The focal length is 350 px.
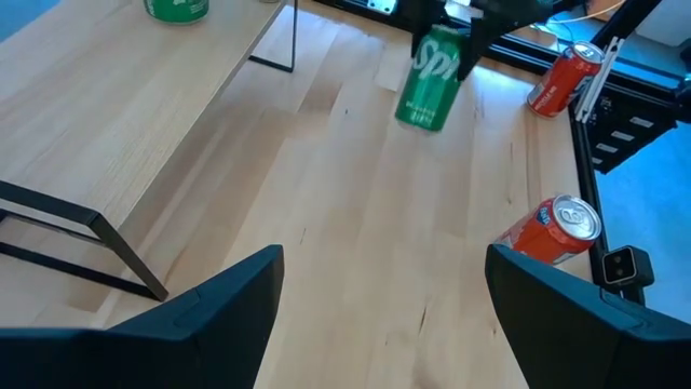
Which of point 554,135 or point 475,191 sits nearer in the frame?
point 475,191

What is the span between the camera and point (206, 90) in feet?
1.093

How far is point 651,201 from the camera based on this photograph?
1.807 meters

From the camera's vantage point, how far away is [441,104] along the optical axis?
0.445m

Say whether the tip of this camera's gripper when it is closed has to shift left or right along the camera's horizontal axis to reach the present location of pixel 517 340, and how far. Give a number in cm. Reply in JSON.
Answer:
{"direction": "right", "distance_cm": 3.3}

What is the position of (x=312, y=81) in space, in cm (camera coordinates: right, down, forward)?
(-6.0, -19.5, 58.2)

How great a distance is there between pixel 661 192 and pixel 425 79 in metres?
2.136

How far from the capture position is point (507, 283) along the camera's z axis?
0.092 metres

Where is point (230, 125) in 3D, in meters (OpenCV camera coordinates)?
(-0.170, -0.104, 0.503)

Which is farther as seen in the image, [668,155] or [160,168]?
[668,155]

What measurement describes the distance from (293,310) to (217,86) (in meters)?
0.247

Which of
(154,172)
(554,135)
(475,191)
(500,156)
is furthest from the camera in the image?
(554,135)

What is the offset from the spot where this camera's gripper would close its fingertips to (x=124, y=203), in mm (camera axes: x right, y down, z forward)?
(-178, -15, 150)

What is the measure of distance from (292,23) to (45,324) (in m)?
0.583

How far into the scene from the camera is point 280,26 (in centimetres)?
64.2

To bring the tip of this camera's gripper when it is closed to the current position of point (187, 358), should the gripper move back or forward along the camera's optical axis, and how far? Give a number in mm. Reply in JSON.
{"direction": "back", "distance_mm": 52}

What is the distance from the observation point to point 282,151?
497mm

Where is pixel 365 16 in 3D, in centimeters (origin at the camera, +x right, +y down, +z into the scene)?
(3.4, -36.8, 70.5)

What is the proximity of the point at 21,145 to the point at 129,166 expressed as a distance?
0.265ft

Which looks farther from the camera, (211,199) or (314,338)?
(211,199)

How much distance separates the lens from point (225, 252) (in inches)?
16.01

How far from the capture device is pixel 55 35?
331 mm

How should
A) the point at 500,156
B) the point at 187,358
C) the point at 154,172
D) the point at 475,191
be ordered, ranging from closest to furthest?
the point at 187,358 < the point at 154,172 < the point at 475,191 < the point at 500,156

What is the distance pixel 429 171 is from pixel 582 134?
1.100 ft

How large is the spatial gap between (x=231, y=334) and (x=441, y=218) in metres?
0.439

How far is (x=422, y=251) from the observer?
1.489ft

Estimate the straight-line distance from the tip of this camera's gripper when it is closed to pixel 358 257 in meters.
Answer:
0.329
